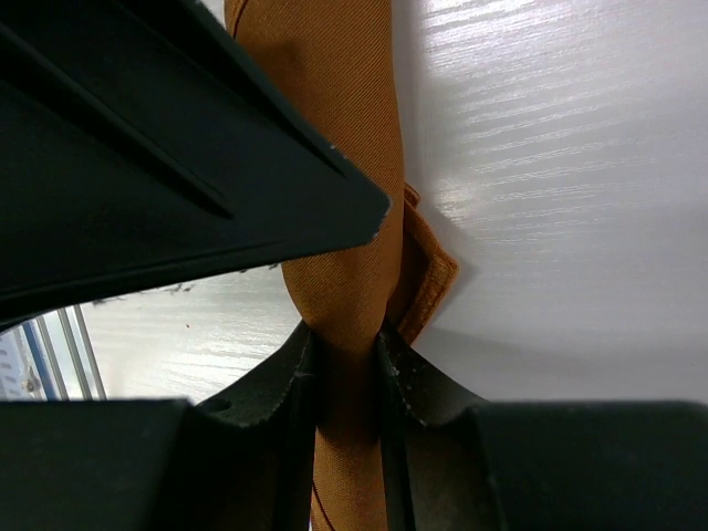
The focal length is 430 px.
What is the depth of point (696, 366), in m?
0.109
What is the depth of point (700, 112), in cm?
9.5
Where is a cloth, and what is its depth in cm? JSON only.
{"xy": [323, 50], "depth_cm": 10.4}
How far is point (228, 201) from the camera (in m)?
0.074
